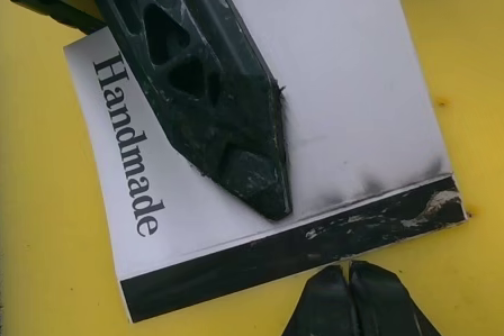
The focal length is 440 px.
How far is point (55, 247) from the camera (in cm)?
11.6
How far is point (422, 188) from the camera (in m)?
0.103
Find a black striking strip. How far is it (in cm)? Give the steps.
Position in the image: (426, 208)
Edges: (128, 303), (459, 198)
Apparent span = sqrt((459 - 128)^2 + (303 - 198)^2) = 347 px
Real span: about 8.3 cm
Depth = focal length * real span / apparent span = 440 * 8.3 / 347 = 10.5 cm
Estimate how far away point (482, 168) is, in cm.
10.8
